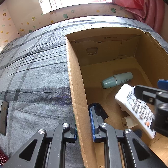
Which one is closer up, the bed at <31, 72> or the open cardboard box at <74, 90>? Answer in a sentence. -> Between the bed at <31, 72> and the open cardboard box at <74, 90>, the one closer to the camera is the open cardboard box.
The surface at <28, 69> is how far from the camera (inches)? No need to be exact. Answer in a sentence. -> The range from the camera to the surface at <28, 69> is 12 in.
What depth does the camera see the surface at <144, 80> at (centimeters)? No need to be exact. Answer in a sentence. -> The range from the camera to the surface at <144, 80> is 19 cm.
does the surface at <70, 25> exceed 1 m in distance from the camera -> no
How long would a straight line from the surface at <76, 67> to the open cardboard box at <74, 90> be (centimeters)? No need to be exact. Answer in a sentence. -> Measured point to point, the surface at <76, 67> and the open cardboard box at <74, 90> are 5 cm apart.
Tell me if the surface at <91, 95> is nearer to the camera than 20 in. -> yes
